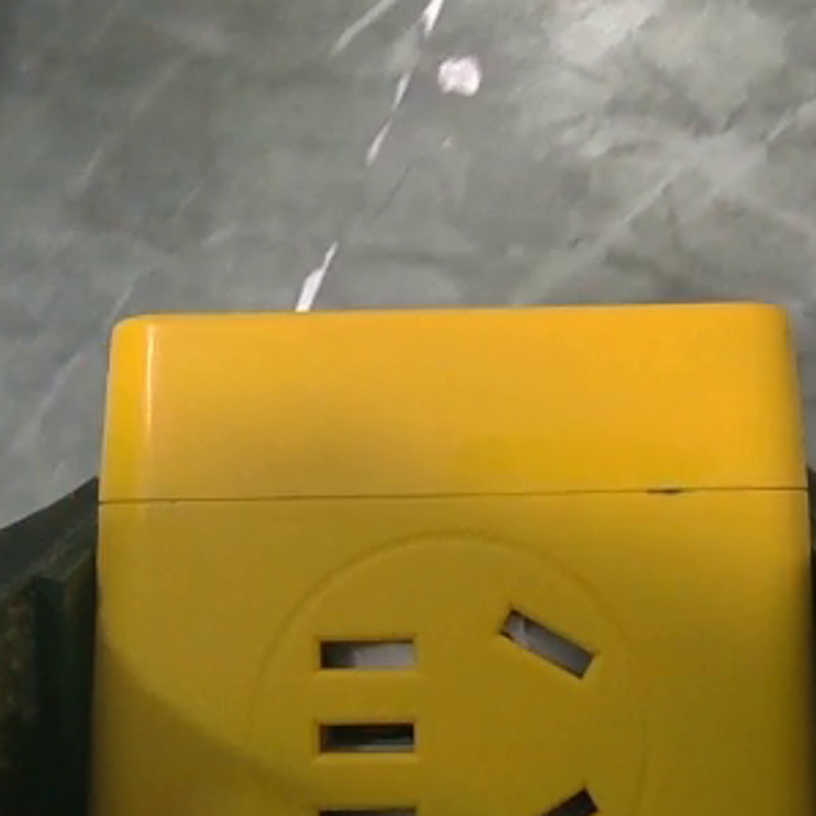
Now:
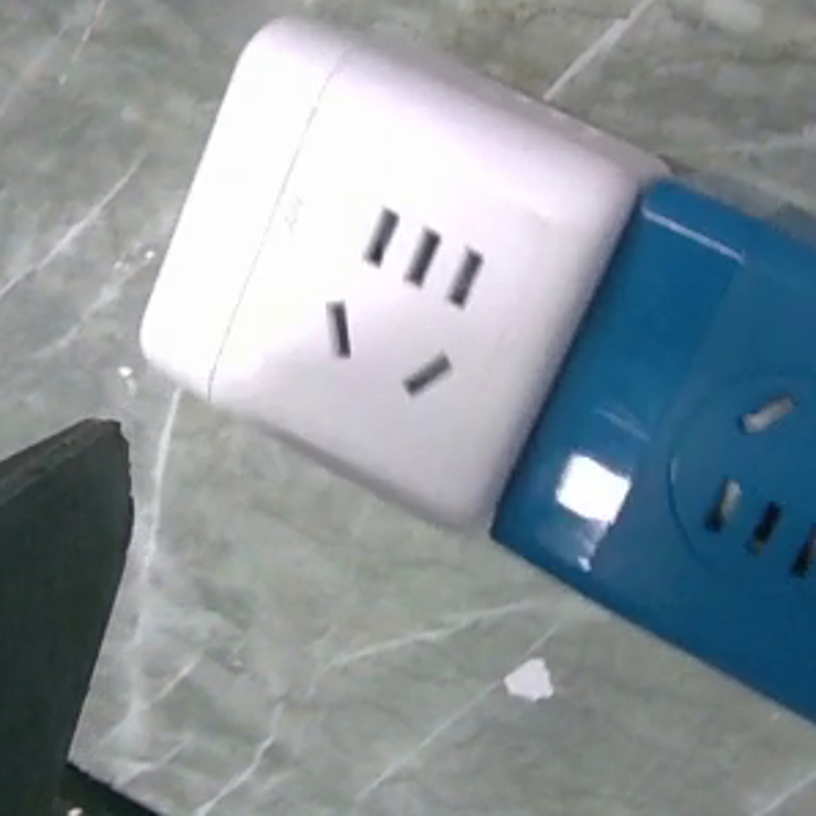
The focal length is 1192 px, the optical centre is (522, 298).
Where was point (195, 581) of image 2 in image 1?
out of view
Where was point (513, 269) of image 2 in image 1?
out of view
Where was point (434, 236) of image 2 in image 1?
out of view
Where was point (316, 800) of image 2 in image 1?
out of view
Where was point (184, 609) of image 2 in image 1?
out of view
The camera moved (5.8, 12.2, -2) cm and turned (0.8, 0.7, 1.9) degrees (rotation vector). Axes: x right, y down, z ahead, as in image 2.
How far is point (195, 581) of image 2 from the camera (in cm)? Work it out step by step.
Match in image 1: out of view, so can't triangulate
Depth: about 25.1 cm
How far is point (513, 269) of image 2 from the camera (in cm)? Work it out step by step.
Match in image 1: out of view, so can't triangulate
Depth: about 15.7 cm
